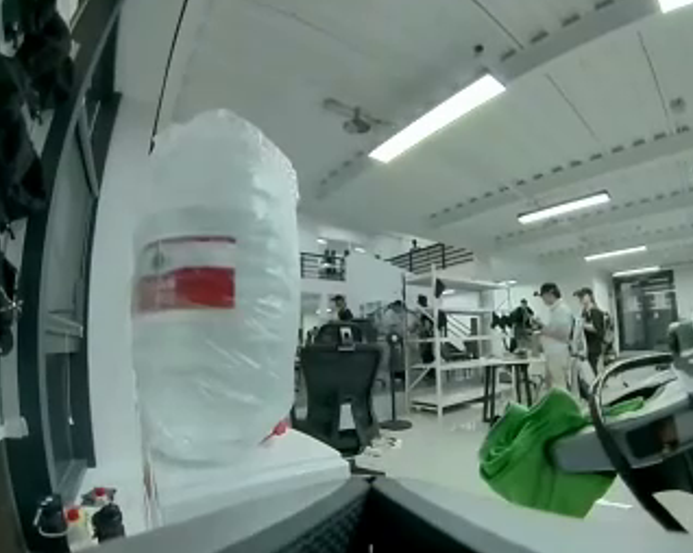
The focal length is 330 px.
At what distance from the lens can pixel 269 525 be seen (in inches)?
2.68

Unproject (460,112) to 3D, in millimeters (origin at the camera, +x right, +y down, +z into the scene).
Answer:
(756, -1135, 2077)

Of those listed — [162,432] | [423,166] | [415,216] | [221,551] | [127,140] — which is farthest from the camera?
[415,216]

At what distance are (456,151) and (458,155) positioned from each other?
77 millimetres

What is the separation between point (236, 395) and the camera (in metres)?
0.378

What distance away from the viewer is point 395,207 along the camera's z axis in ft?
14.659

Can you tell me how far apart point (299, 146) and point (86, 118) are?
7.342 feet

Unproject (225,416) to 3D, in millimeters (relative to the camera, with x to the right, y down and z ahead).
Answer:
(-152, 170, 371)

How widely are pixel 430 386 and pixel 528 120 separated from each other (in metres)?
3.225

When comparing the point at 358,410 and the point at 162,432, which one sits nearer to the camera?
the point at 162,432

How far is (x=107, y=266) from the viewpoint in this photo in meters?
1.586

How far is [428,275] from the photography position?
13.675 ft

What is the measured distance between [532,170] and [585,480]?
403.3 cm

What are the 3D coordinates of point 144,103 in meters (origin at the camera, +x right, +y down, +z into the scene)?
(-1.305, -1.153, 1.890)

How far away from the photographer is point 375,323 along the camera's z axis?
4.313m

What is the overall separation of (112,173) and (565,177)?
420.7 centimetres

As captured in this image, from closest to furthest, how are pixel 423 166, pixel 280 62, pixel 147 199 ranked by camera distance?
pixel 147 199, pixel 280 62, pixel 423 166

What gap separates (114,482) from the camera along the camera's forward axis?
1.215 meters

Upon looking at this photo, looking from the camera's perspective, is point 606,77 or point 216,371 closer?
point 216,371

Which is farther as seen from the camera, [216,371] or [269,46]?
[269,46]

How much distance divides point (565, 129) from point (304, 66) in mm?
2349

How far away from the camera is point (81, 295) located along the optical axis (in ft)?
4.776

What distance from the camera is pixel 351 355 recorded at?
186.8 cm
